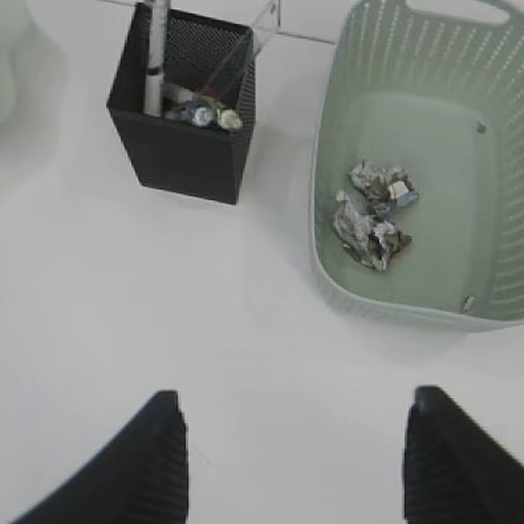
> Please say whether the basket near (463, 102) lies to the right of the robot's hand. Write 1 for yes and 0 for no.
1
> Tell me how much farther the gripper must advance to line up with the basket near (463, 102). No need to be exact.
About 0.40 m.
